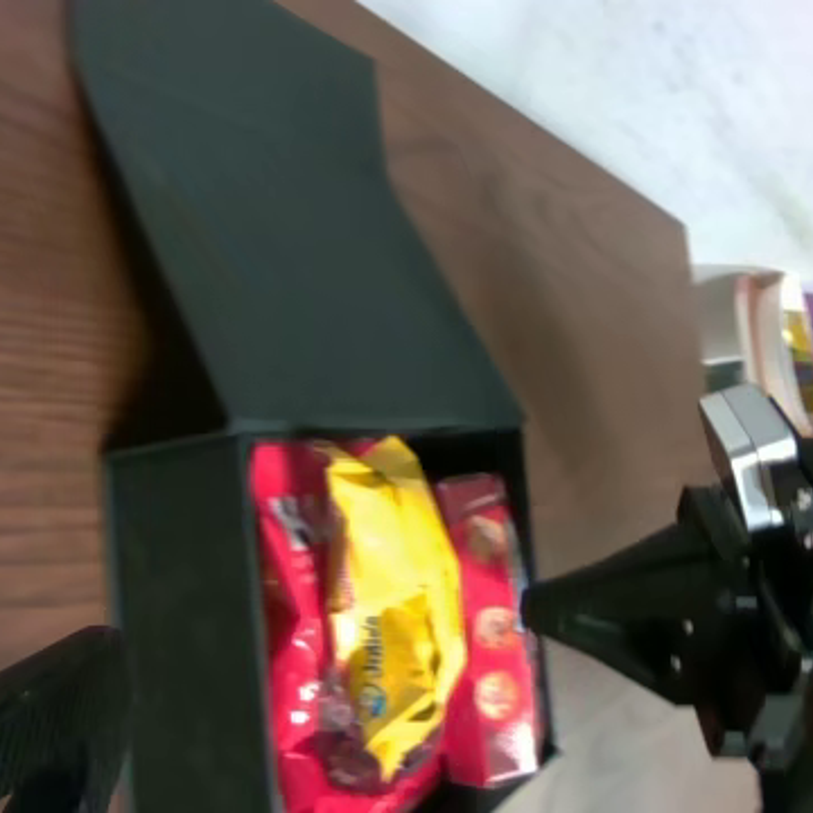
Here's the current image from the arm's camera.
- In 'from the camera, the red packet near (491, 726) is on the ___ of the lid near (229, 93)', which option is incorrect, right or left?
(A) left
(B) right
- (A)
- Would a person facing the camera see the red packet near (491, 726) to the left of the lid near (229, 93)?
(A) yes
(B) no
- (A)
